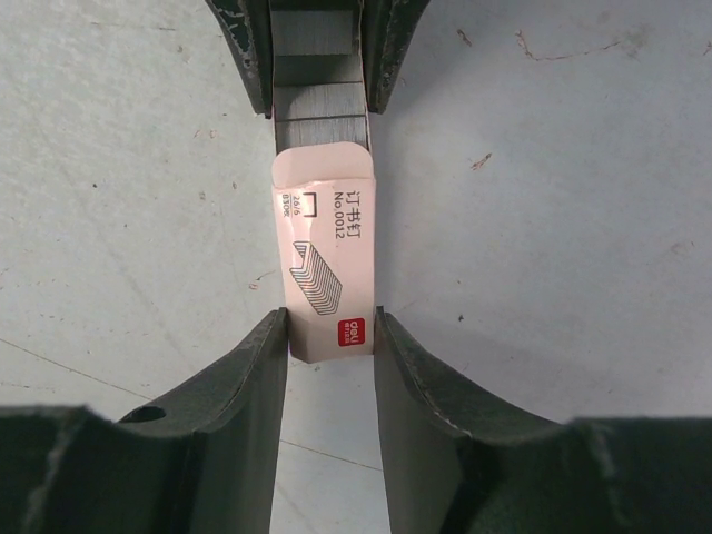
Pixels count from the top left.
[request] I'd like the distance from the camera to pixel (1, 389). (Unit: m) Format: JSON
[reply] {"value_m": 0.163}
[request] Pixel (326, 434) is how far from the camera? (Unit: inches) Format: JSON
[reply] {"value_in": 7.0}
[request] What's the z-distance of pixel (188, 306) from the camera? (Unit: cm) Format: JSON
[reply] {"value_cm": 16.0}
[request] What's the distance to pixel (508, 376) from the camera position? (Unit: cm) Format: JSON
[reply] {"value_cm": 17.8}
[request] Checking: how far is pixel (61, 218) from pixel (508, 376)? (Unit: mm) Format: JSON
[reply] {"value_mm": 163}
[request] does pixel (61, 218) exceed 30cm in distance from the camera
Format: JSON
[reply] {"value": false}
